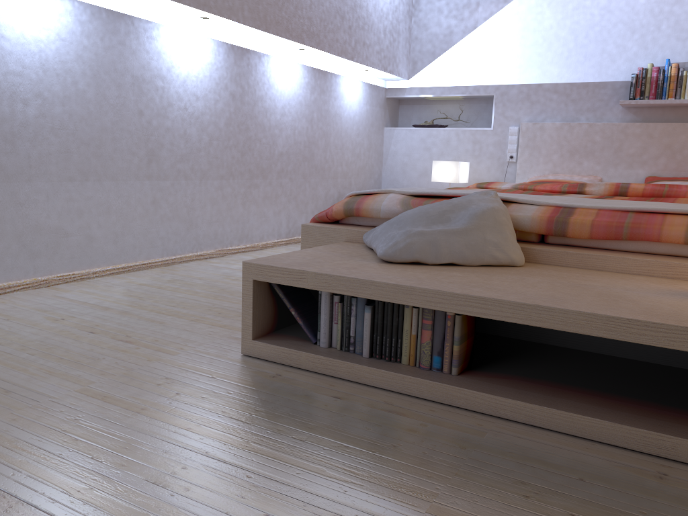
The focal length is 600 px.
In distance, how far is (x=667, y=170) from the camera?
14.3 feet

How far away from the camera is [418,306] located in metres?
1.58

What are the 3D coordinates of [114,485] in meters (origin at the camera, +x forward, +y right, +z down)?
(1.14, -0.44, 0.43)

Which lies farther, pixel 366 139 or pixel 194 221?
pixel 366 139

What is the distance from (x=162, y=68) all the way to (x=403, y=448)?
2.63 meters

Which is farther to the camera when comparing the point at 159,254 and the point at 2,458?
the point at 159,254

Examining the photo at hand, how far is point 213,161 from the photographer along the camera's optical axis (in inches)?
143

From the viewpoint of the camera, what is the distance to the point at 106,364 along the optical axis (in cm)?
178

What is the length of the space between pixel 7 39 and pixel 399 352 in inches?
82.9

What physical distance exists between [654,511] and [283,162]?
3497 millimetres

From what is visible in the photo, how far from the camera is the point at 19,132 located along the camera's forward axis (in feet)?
8.44

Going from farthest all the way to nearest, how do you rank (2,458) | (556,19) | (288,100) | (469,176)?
(469,176) → (556,19) → (288,100) → (2,458)

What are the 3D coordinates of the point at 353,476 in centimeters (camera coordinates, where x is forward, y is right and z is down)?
(120, 2, 44)

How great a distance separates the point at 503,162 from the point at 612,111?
0.91m

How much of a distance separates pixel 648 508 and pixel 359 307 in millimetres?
892

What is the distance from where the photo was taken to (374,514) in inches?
42.3

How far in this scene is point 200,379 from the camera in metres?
1.69

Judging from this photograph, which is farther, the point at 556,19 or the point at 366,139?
the point at 366,139

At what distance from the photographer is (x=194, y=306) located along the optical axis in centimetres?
251

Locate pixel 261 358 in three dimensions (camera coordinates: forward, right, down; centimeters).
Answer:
(187, -26, 32)

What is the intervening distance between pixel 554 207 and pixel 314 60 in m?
2.78

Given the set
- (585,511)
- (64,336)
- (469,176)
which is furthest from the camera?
(469,176)

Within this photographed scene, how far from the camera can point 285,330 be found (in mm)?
2003
